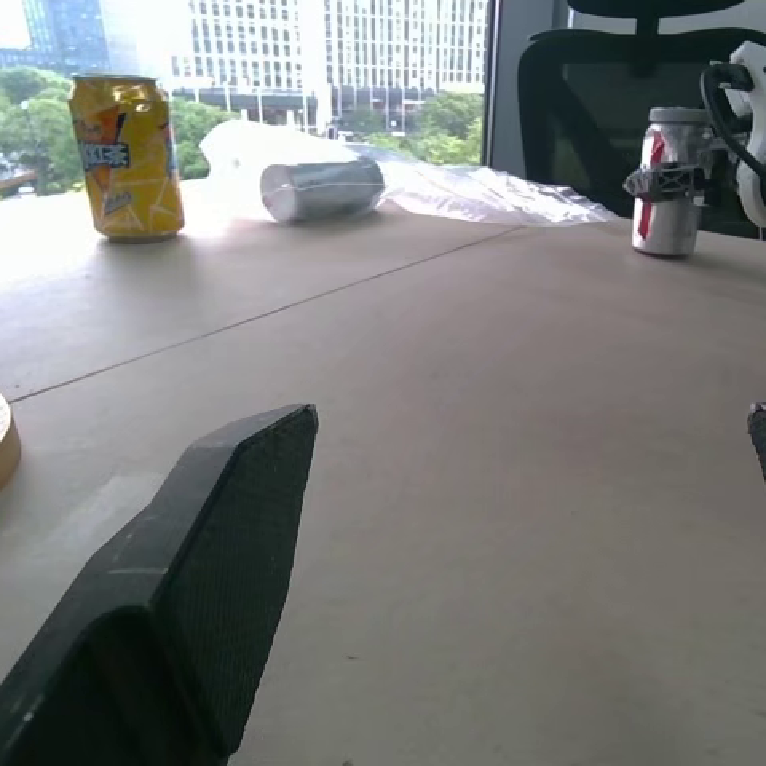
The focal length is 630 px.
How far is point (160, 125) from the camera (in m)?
0.45
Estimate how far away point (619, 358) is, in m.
0.31
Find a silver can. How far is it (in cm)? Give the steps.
Position in the image: (666, 216)
Edges: (631, 177), (693, 183)
Apparent span = √((693 − 631)² + (183 − 177)²) = 62 px
True span ≈ 5.1 cm
Depth = focal length × true span / apparent span = 630 × 5.1 / 62 = 51.8 cm
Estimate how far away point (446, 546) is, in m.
0.18
